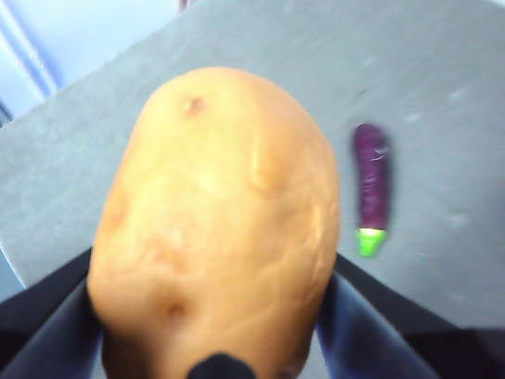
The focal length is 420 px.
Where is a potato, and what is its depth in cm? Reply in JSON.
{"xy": [216, 232], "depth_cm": 7.9}
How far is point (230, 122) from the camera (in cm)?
8.7
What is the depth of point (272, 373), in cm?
8.3
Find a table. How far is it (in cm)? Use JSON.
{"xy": [190, 46], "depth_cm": 67.6}
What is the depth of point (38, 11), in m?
1.116
